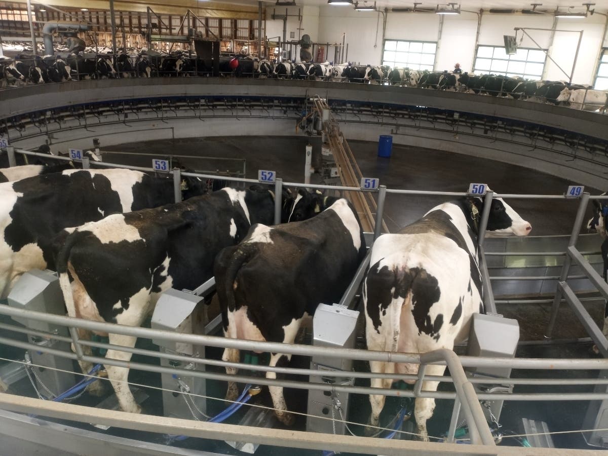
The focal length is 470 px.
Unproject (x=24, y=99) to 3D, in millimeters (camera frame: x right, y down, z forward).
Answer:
(-6226, -2862, 10508)

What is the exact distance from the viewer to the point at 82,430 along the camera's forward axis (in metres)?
1.65

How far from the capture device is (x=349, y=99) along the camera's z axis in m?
15.1

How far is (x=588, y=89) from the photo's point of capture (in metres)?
12.8

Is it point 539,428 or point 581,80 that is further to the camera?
point 581,80

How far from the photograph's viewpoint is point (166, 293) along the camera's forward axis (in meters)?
2.93

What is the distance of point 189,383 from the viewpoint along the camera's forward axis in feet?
9.61

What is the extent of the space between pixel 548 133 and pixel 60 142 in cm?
1260

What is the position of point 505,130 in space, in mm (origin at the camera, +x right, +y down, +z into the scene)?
(5782, -2785, 13539)

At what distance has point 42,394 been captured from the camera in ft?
10.3

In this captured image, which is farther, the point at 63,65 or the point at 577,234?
the point at 63,65

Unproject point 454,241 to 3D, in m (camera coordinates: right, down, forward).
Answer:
(1.09, 0.10, 3.41)

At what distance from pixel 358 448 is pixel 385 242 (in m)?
2.02

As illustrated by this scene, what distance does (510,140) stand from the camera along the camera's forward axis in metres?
13.5

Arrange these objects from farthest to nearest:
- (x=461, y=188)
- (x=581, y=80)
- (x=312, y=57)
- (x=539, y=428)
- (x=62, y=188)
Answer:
1. (x=312, y=57)
2. (x=581, y=80)
3. (x=461, y=188)
4. (x=62, y=188)
5. (x=539, y=428)

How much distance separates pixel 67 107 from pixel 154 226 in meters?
9.96

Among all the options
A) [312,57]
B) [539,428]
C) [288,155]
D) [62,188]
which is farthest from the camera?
[312,57]

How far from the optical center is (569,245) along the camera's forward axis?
4539mm

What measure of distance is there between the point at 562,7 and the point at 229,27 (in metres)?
17.7

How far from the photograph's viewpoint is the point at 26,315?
6.03ft

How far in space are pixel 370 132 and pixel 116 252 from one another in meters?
12.8

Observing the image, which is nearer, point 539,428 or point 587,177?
point 539,428

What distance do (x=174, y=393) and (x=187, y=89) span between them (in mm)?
12459
